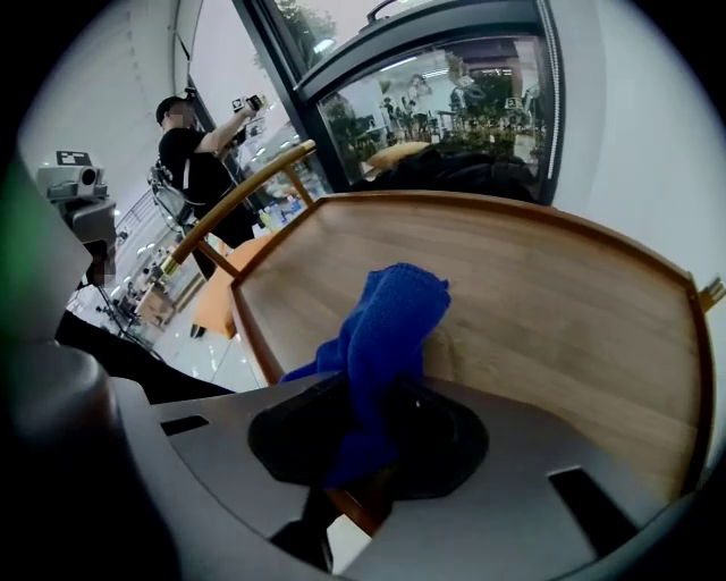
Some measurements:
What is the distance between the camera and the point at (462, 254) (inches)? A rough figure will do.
6
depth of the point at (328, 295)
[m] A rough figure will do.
0.19
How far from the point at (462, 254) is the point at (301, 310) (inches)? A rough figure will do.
7
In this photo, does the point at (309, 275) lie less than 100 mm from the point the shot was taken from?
nope
